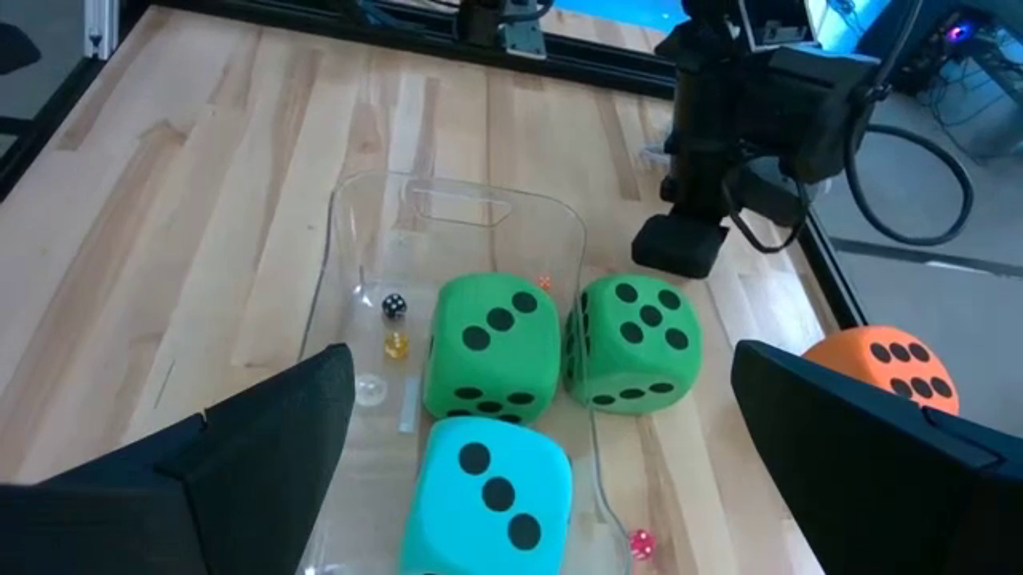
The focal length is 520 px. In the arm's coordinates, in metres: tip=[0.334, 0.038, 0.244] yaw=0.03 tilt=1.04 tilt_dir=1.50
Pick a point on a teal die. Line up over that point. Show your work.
Teal die: pixel (491, 503)
Where the gripper would land: (467, 552)
Gap right in the picture ~ 0.012 m
Gap up in the picture ~ 0.023 m
Picture right, in the arm's axes = (cos(yaw), sin(yaw)) = (cos(0.03), sin(0.03)) = (1.000, 0.030)
Picture up, in the arm's axes = (-sin(yaw), cos(yaw)) = (-0.030, 1.000)
Move = gap right * picture right + gap up * picture up = 0.012 * (1.000, 0.030) + 0.023 * (-0.030, 1.000) = (0.011, 0.023) m
New position = tip + move = (0.334, 0.038) + (0.011, 0.023) = (0.345, 0.061) m
Length of the move = sqrt(0.011**2 + 0.023**2) = 0.025 m
Lined up before the move (within 0.02 m)? 0.025 >= 0.02, so no
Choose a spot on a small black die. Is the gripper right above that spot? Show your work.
Small black die: pixel (395, 309)
Where the gripper would land: (467, 552)
Gap right in the picture ~ -0.056 m
Gap up in the picture ~ 0.178 m
Picture right, in the arm's axes = (cos(yaw), sin(yaw)) = (cos(0.03), sin(0.03)) = (1.000, 0.030)
Picture up, in the arm's axes = (-sin(yaw), cos(yaw)) = (-0.030, 1.000)
Move = gap right * picture right + gap up * picture up = -0.056 * (1.000, 0.030) + 0.178 * (-0.030, 1.000) = (-0.061, 0.176) m
New position = tip + move = (0.334, 0.038) + (-0.061, 0.176) = (0.273, 0.214) m
Length of the move = sqrt((-0.061)**2 + 0.176**2) = 0.186 m
Lined up (within 0.02 m)? 0.186 >= 0.02, so no
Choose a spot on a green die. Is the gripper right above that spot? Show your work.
Green die: pixel (496, 350)
Where the gripper would land: (467, 552)
Gap right in the picture ~ 0.012 m
Gap up in the picture ~ 0.110 m
Picture right, in the arm's axes = (cos(yaw), sin(yaw)) = (cos(0.03), sin(0.03)) = (1.000, 0.030)
Picture up, in the arm's axes = (-sin(yaw), cos(yaw)) = (-0.030, 1.000)
Move = gap right * picture right + gap up * picture up = 0.012 * (1.000, 0.030) + 0.110 * (-0.030, 1.000) = (0.009, 0.110) m
New position = tip + move = (0.334, 0.038) + (0.009, 0.110) = (0.343, 0.148) m
Length of the move = sqrt(0.009**2 + 0.110**2) = 0.110 m
Lined up (within 0.02 m)? 0.110 >= 0.02, so no
